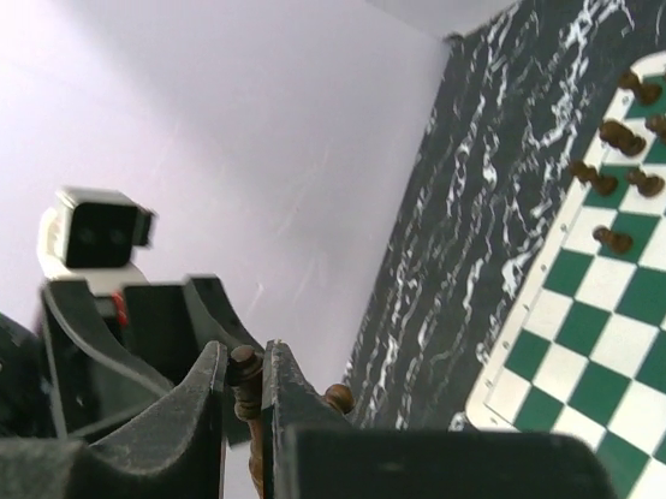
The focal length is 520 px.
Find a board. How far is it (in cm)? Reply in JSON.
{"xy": [634, 366], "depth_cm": 34.1}
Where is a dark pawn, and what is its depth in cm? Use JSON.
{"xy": [644, 89], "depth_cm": 39.4}
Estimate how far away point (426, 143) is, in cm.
72.2
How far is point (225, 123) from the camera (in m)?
0.704
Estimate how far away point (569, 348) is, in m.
0.393
